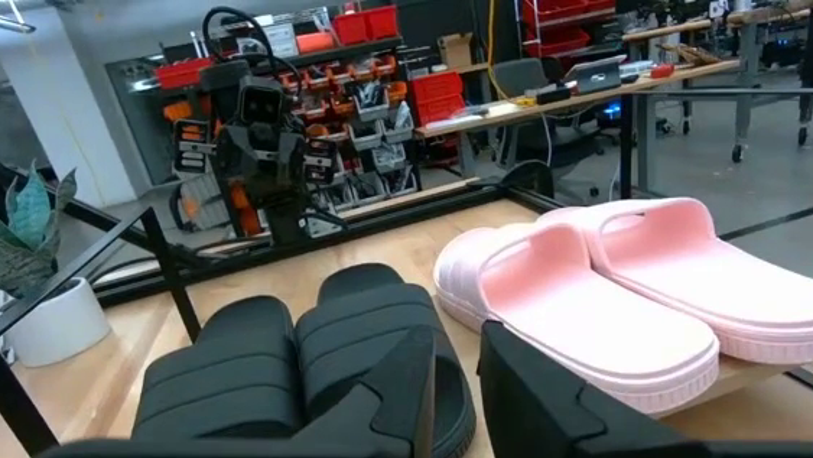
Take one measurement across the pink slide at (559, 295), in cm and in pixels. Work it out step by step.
Physical span ≈ 20.5 cm
Edges: (452, 243), (717, 372)
Span in pixels = sqrt((717 - 452)^2 + (372 - 243)^2) = 295 px
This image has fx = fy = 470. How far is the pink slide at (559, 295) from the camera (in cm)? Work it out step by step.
Distance from the camera = focal length * physical span / span in pixels = 470 * 20.5 / 295 = 32.7 cm
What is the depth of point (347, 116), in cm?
226.1
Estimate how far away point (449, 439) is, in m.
0.243
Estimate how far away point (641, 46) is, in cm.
407.6
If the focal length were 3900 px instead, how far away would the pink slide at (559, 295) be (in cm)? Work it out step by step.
Distance from the camera = focal length * physical span / span in pixels = 3900 * 20.5 / 295 = 271.0 cm
